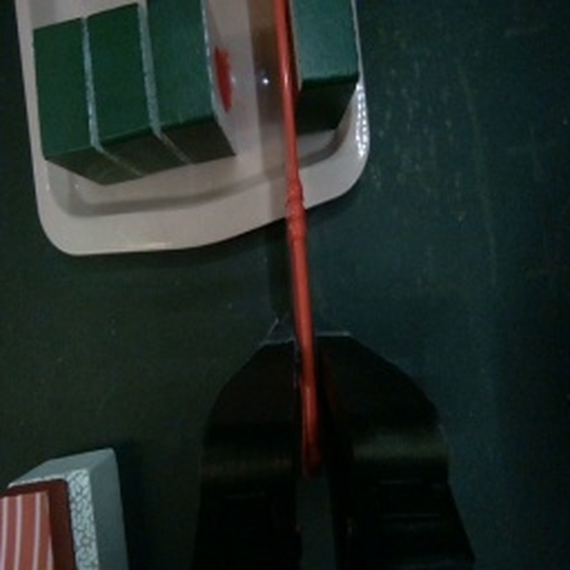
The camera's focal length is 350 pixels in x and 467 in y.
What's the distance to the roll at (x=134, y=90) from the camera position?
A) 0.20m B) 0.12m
B) 0.12m
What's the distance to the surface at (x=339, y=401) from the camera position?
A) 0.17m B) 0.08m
B) 0.08m
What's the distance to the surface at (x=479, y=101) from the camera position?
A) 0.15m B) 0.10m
A) 0.15m
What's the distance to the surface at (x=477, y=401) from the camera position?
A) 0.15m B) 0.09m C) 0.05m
A) 0.15m
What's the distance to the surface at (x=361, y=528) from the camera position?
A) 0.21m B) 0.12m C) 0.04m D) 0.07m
D) 0.07m
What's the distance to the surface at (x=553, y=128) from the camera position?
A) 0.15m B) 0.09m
A) 0.15m
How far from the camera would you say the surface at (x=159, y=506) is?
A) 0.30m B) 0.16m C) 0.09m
B) 0.16m
